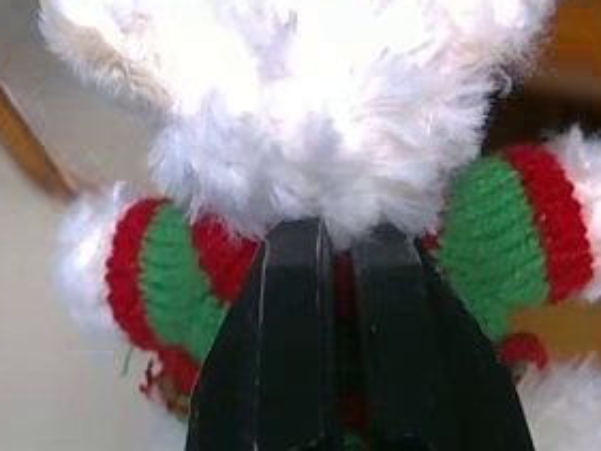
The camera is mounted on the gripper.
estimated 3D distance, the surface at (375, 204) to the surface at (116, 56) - 4.4 cm
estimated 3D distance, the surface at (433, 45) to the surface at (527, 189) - 2.8 cm
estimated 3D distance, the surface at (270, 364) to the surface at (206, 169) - 4.2 cm
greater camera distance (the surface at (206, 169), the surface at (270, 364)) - The surface at (206, 169)
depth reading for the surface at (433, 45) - 11.0 cm
